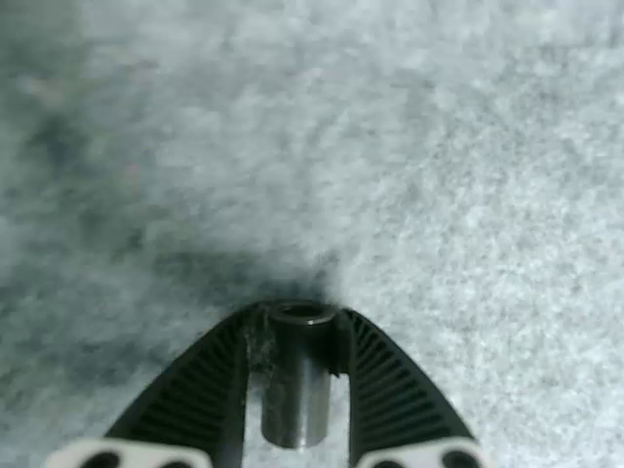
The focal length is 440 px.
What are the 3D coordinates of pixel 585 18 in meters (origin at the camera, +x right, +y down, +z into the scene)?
(0.073, -0.060, 0.122)

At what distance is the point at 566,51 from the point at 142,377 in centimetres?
14.9

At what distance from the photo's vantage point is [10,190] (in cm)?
11.6

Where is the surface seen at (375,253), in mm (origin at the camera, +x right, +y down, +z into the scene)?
(15, 5, 122)

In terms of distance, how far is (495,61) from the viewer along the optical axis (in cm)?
12.0

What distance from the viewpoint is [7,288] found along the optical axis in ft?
0.39

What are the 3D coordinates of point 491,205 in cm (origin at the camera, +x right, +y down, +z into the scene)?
(4.6, -0.8, 12.1)

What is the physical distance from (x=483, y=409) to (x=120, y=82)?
0.447 feet

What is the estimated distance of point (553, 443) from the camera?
13.0 centimetres

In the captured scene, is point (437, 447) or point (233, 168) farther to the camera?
point (233, 168)

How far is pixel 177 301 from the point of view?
123mm

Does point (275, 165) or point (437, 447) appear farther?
point (275, 165)

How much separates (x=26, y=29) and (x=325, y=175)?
8.8cm

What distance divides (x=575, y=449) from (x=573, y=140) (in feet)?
0.30

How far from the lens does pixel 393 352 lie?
3.91 inches

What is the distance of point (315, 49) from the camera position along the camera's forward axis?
11.7 centimetres

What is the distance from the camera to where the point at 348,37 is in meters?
0.12

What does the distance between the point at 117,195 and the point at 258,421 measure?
0.238 ft

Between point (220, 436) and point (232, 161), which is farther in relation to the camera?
point (232, 161)

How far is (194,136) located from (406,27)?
0.06 metres

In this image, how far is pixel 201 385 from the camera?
0.09 m
